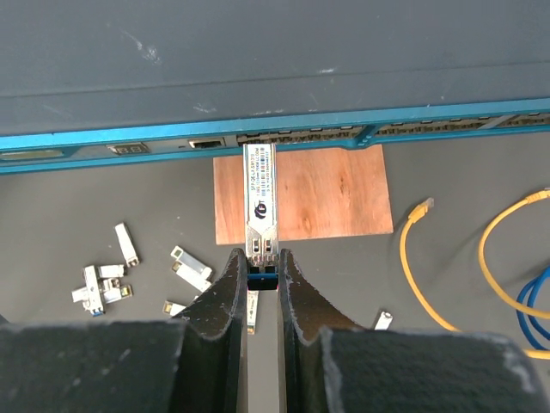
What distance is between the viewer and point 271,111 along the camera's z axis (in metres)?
0.134

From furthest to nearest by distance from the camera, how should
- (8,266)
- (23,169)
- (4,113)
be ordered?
(8,266), (23,169), (4,113)

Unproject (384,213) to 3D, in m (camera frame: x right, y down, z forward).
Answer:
(0.139, 0.006, 0.426)

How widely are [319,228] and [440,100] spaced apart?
0.290m

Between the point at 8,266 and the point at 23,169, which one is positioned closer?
the point at 23,169

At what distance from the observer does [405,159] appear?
1.468ft

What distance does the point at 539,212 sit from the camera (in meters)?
0.437

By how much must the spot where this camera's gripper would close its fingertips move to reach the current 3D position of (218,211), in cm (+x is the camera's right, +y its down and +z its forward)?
(-6.7, -1.8, 27.5)

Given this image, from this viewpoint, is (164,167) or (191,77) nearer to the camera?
(191,77)

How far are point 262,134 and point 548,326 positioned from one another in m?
0.467

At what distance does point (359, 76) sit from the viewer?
138 millimetres

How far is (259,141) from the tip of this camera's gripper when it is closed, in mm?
54

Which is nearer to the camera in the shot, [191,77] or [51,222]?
[191,77]

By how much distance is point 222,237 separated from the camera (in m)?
0.419

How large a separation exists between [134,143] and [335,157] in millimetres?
325

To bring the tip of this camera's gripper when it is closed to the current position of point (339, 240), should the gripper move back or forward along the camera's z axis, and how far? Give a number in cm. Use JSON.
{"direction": "forward", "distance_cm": 27.8}

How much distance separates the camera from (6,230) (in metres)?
0.425

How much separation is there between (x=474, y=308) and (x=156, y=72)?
0.447m

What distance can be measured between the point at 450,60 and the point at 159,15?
0.123 m

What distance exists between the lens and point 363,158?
43.9 centimetres

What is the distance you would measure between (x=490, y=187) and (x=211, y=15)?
439 millimetres

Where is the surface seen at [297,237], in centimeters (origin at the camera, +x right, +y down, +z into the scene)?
(2.8, 3.5, 41.8)

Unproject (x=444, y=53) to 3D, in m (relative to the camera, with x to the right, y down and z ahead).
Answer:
(0.072, -0.066, 0.141)

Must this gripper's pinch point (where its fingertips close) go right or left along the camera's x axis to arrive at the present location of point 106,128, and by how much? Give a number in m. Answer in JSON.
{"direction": "left", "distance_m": 0.062}

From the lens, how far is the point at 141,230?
426 millimetres

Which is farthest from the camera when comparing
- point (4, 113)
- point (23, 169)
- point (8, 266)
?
point (8, 266)

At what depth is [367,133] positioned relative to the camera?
156 millimetres
